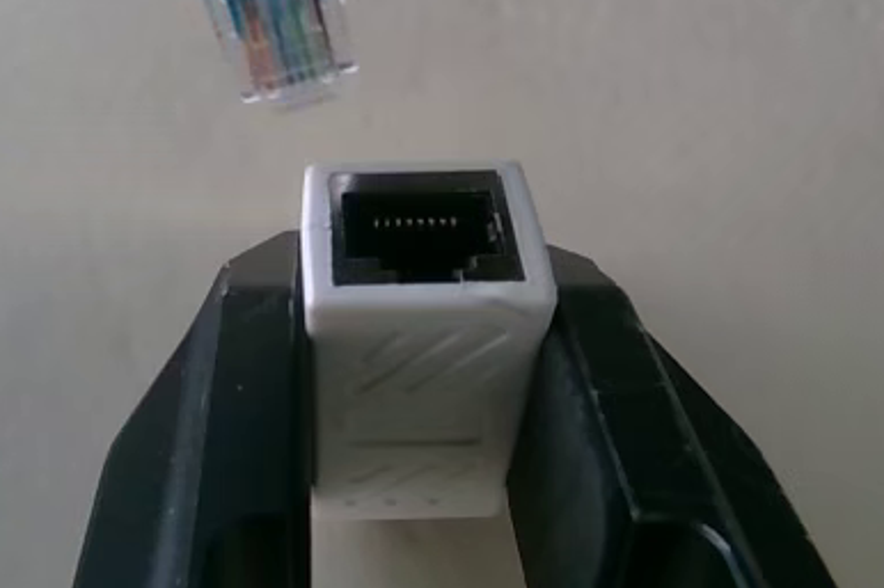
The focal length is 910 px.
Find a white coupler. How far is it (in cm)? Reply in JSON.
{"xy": [417, 348], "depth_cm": 7.6}
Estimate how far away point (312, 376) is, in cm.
7.7
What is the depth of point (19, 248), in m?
0.115
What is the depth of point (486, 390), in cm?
7.9
